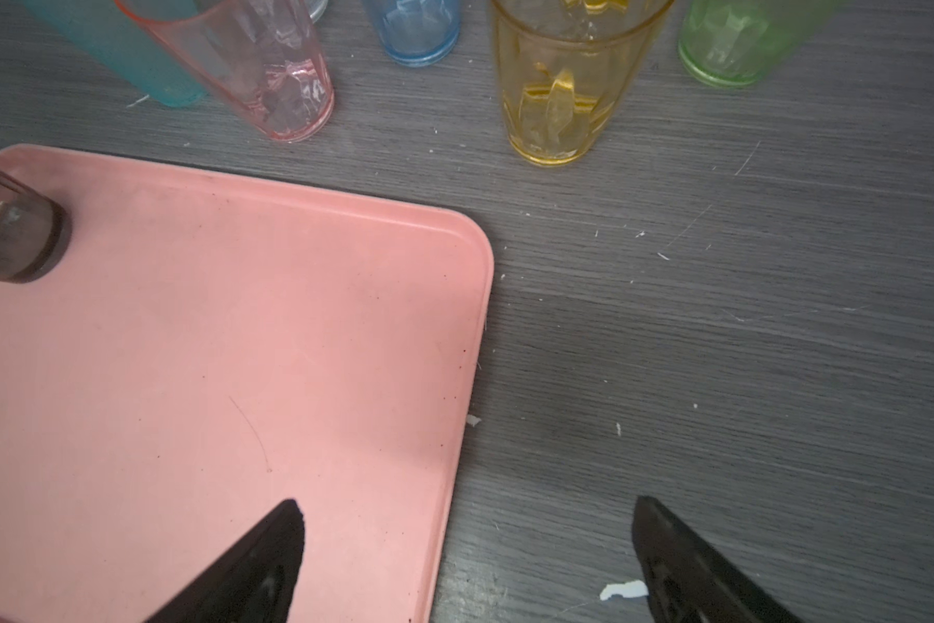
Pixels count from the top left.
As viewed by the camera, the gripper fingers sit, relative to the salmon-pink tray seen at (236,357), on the right.
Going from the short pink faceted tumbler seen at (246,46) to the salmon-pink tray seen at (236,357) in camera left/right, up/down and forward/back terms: 3 cm left, 16 cm down and 3 cm forward.
